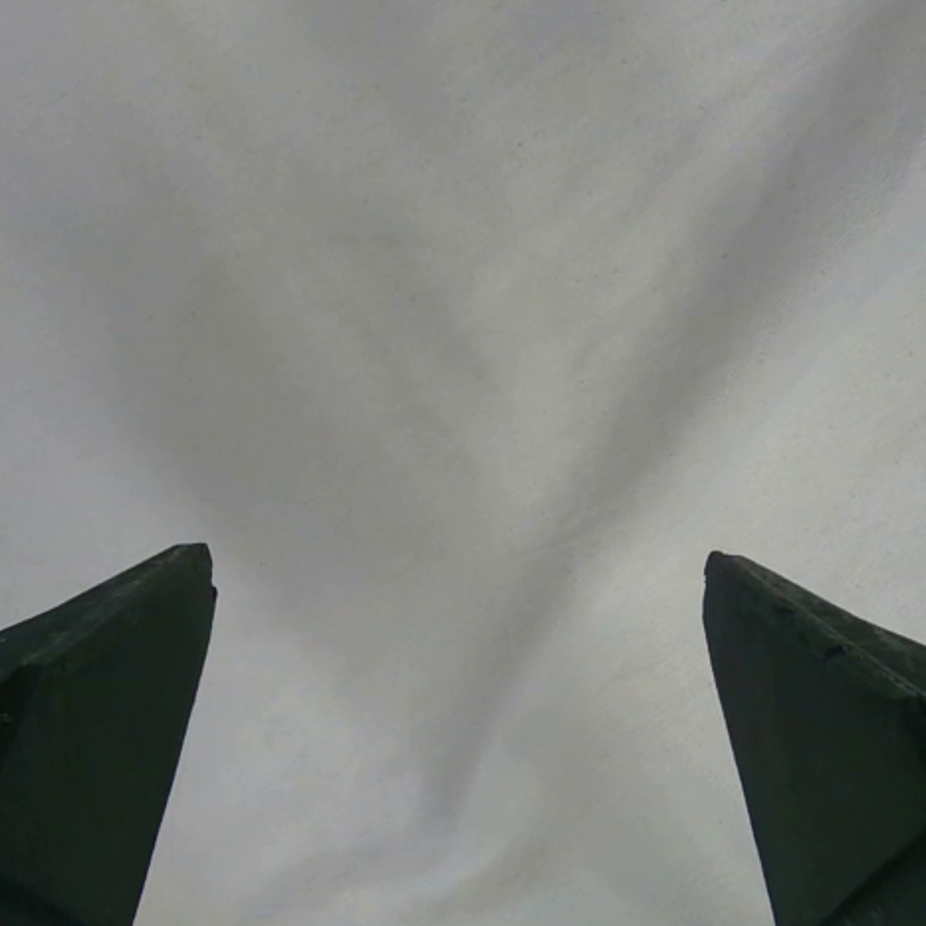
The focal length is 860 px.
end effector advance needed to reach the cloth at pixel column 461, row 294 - 3.5 inches
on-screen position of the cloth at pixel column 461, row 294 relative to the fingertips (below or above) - above
